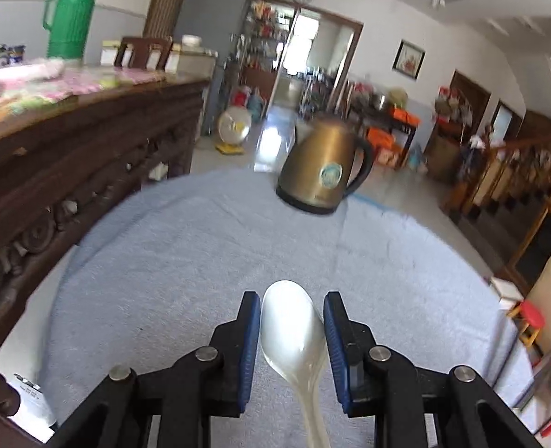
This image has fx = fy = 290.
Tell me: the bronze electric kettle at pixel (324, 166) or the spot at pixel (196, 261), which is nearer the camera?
The spot at pixel (196, 261)
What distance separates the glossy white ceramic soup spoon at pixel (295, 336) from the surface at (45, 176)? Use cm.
32.5cm
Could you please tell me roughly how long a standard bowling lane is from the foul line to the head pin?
About 18 metres (60 feet)
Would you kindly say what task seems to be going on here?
A gripper seems to be picking up or moving a white spoon over a table.
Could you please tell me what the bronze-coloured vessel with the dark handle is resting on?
The grey-blue tabletop
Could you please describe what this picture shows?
A black two-fingered gripper is at a white spoon above a grey-blue table, with a bronze-coloured kettle farther back and a cluttered room behind it.
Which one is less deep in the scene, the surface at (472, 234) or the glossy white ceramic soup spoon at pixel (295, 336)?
The glossy white ceramic soup spoon at pixel (295, 336)
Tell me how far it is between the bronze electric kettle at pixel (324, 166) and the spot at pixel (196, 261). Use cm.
33.5cm
